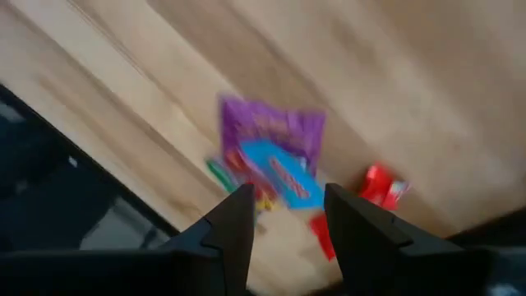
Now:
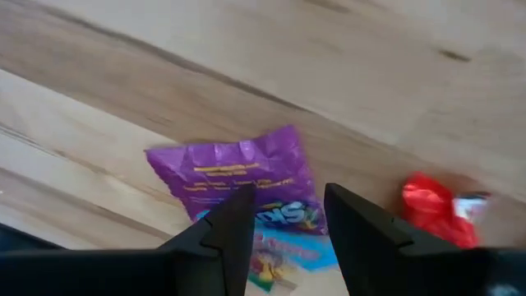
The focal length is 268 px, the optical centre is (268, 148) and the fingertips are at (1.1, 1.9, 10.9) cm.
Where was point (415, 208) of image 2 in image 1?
[370, 181]
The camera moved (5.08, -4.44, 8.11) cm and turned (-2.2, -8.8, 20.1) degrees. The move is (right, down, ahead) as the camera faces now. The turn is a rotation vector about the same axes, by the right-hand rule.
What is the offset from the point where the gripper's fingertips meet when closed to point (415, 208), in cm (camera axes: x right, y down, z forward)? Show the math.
In image 1: (370, 181)
Lens distortion: small
Without the rotation = (370, 181) rotated by (2.2, 8.8, -20.1) degrees = (423, 126)
Parallax in y = 126 − 208 = -82 px
Pixels from centre = 126 − 148 = -22 px
Depth = (focal length × move down − pixels from centre × move ahead) ÷ parallax = (268 × (-4.44) − (-22) × 8.11) ÷ (-82) = (-1189.92 − (-178.42)) ÷ (-82) = -1011.5 ÷ (-82) = 12.3 cm
Right of the camera = (x − centre x) × depth ÷ focal length = (415 − 268) × 12.3 ÷ 268 = 6.7 cm
Down from the camera = (y − centre y) × depth ÷ focal length = (208 − 148) × 12.3 ÷ 268 = 2.8 cm
From the fingertips = (right, down, depth) − fingertips = (6.7, 2.8, 12.3) − (1.1, 1.9, 10.9) = (5.6, 0.9, 1.4) cm
Between the fingers? no
